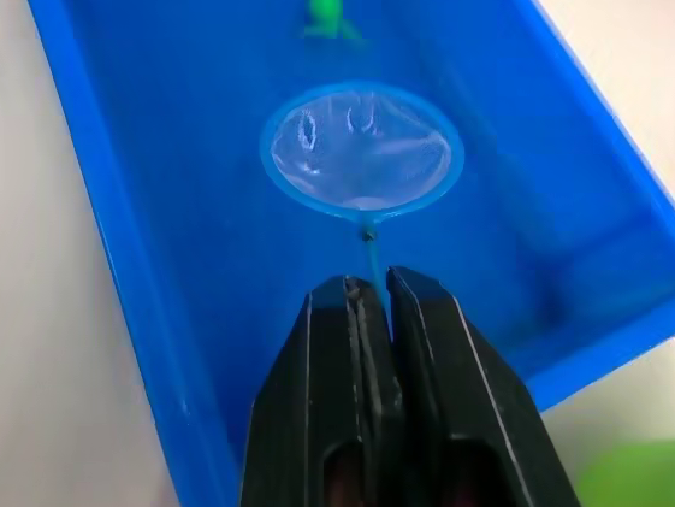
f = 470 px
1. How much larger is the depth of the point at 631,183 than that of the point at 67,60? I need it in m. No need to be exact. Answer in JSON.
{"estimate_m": 0.04}
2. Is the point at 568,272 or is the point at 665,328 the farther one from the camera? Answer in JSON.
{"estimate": "point at 568,272"}
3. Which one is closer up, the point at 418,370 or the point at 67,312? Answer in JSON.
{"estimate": "point at 418,370"}
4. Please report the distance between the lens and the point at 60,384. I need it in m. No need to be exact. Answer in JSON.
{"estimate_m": 0.18}
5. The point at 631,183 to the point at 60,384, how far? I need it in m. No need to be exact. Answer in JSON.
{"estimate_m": 0.24}
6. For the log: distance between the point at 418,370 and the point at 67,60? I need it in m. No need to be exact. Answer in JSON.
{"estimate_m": 0.15}
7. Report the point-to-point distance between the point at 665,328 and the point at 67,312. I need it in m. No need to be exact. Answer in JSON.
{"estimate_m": 0.23}
